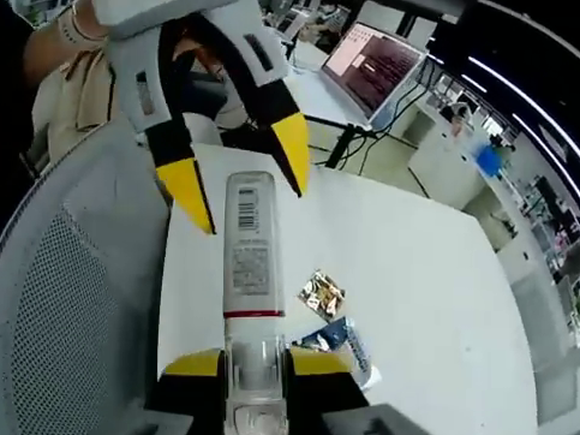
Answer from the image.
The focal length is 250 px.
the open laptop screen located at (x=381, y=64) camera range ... 50.3 centimetres
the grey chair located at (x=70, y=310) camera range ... 17.1 centimetres
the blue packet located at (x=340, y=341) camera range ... 31.4 centimetres
